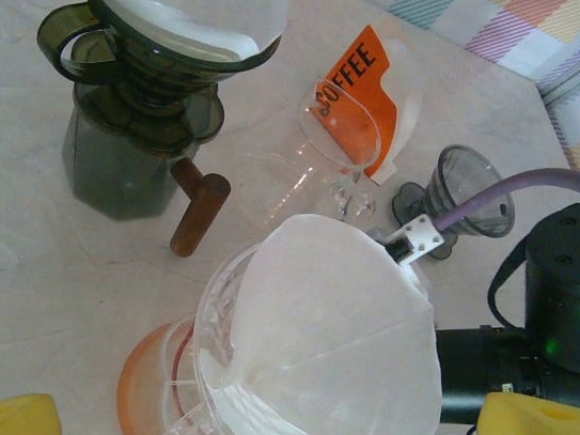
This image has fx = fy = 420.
Would pulling the dark dripper to the left bring it closer to the centre of the photo? No
If the true camera distance of the dark server were mistakenly recorded as the distance of the dark dripper, would the recorded value for the dark dripper be too high or too low? Too high
In a list sorted by increasing x-coordinate, would an object exactly at the image centre come before or after the dark server? After
Of the two upright gridlines in a rule-of-thirds overlay, which one, left or right, is more distant from the wooden handle? Right
If you read the image row by row starting at the top edge, which of the dark dripper or the dark server comes up first? The dark dripper
If someone meant to list the dark dripper and the wooden handle from left to right but mistakenly went right to left, which would they name first, the dark dripper or the wooden handle? The wooden handle
